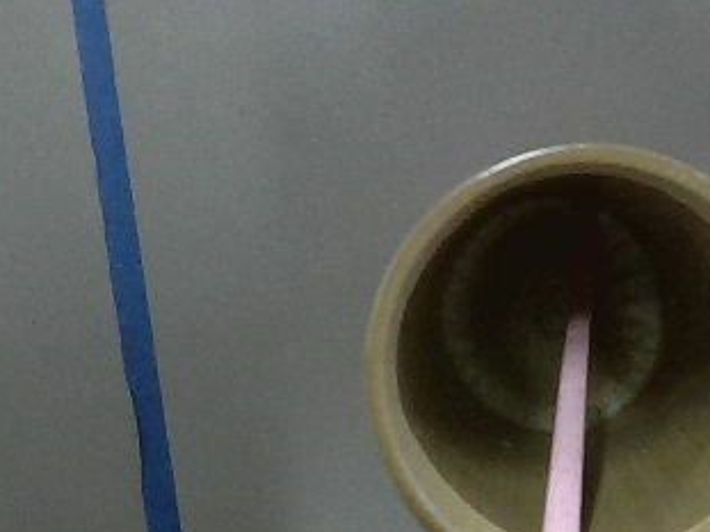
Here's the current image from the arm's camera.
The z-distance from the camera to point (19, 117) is 33 centimeters.
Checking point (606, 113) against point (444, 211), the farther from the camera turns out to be point (606, 113).
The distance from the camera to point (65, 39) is 33 centimeters.
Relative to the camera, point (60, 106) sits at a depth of 33 centimeters.
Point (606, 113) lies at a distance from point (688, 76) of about 3 centimeters.
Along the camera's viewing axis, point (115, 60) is 33 centimeters out.
